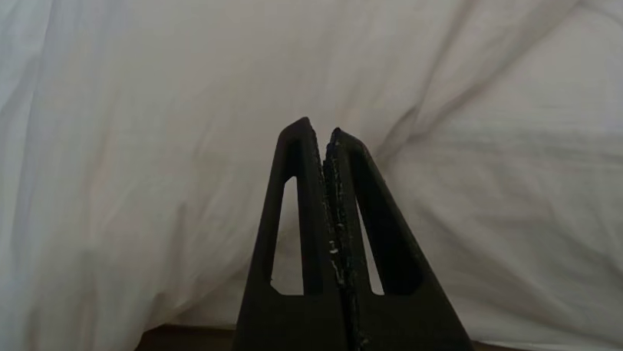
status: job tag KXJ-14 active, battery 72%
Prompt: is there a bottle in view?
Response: No, no bottle.

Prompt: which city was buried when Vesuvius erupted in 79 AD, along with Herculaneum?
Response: Pompeii was buried in that eruption.

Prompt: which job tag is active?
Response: KXJ-14

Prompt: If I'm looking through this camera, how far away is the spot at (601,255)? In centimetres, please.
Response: I'd say 36.5 cm.

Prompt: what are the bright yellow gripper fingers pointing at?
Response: The gripper fingers are black, not yellow, and they point at a pale, wrinkled sheet.

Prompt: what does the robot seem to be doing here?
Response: Probably handling or folding pale fabric

